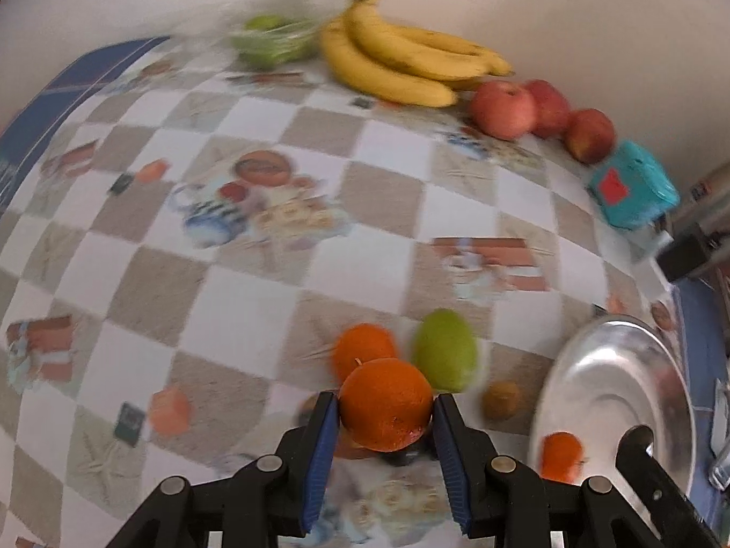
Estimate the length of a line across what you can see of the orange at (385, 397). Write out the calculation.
True size: about 3.6 cm
Opposite edges: (382, 358), (390, 451)
Apparent size = sqrt((390 - 382)^2 + (451 - 358)^2) = 93 px
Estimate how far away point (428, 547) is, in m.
0.166
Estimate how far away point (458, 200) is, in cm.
26.3
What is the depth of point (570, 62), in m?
0.296
